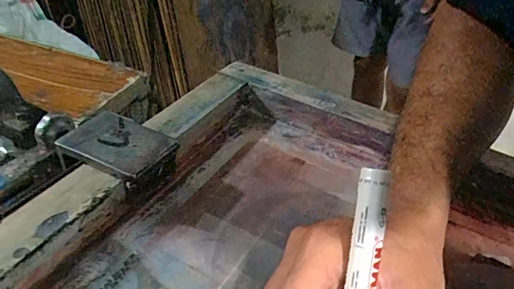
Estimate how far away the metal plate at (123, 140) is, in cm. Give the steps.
Opposite edges: (54, 142), (177, 146)
True size ≈ 9.5 cm
Apparent size = √((177 − 54)² + (146 − 142)²) = 123 px
Focal length ≈ 400 px
Distance from the camera = focal length × true size / apparent size = 400 × 9.5 / 123 = 30.9 cm
